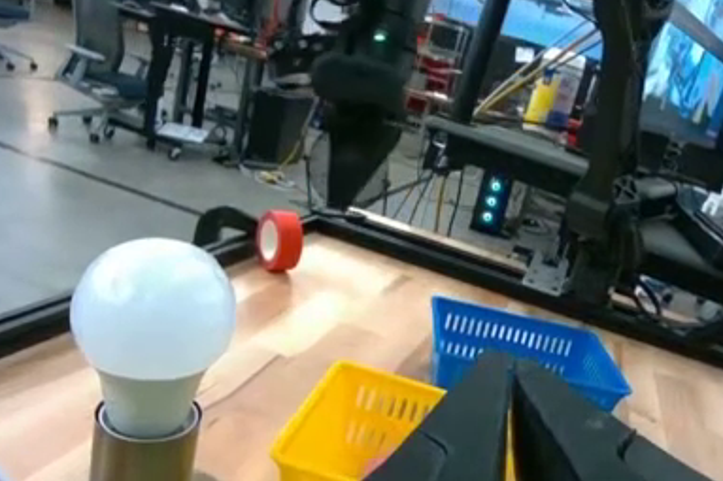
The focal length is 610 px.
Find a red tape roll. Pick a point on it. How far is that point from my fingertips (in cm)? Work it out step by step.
Where the fingertips would meet: pixel (509, 383), depth: about 11.0 cm
Red tape roll: pixel (282, 232), depth: about 60.6 cm
Forward = object depth - fingertip depth = 60.6 - 11.0 = 49.6 cm
Right of the fingertips: about -17.9 cm
Down from the fingertips: about -6.2 cm
Total distance = sqrt(forward^2 + right^2 + down^2) = sqrt(49.6^2 + (-17.9)^2 + (-6.2)^2) = 53.1 cm
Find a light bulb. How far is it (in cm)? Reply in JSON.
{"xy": [151, 304], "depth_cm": 20.9}
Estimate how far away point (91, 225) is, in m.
2.273
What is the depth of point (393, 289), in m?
0.622
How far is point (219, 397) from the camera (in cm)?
40.9
